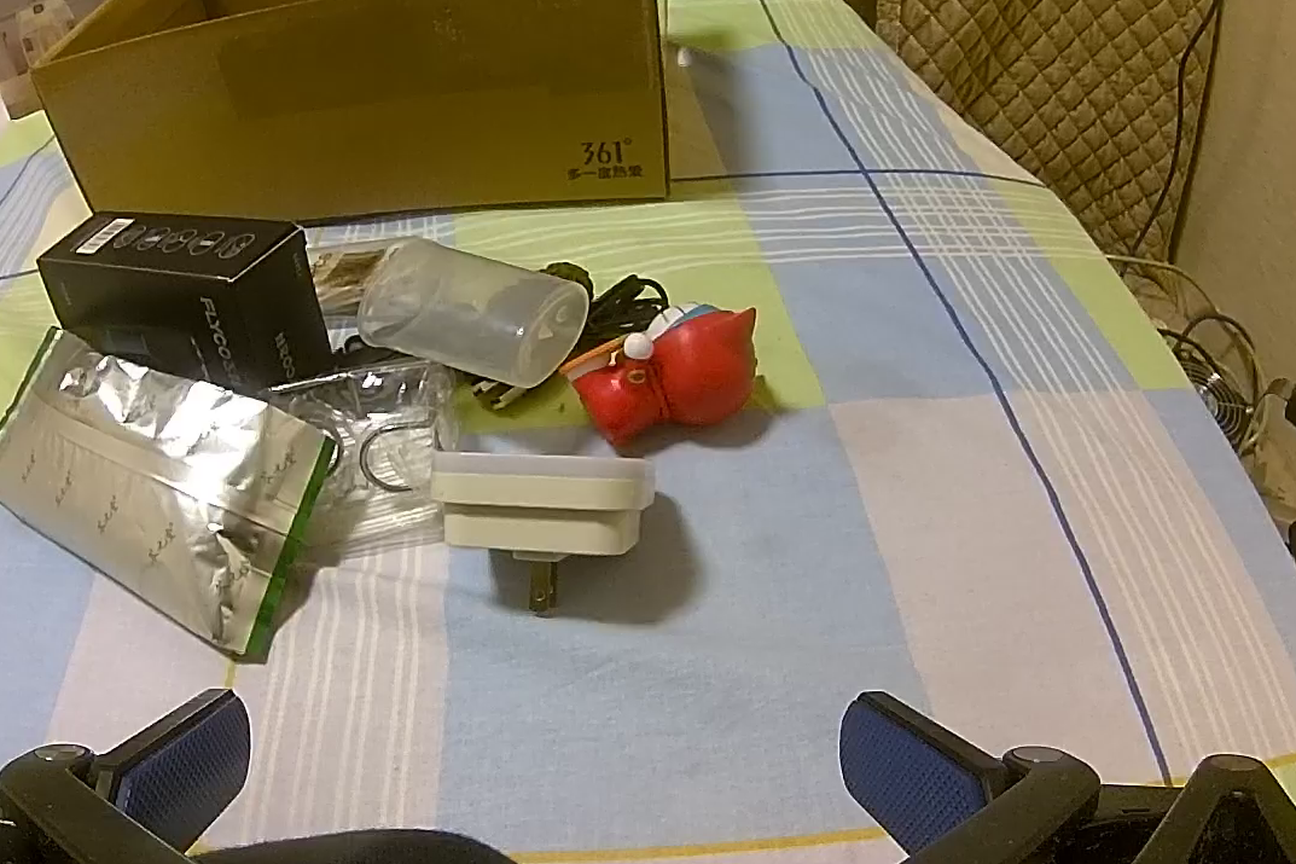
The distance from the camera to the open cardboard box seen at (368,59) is 39.0 centimeters.
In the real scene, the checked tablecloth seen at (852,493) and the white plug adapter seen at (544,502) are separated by 12.2 centimeters, point to point.
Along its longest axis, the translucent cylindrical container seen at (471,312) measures 8.4 centimeters.
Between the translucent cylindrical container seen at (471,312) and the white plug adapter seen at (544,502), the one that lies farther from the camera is the translucent cylindrical container.
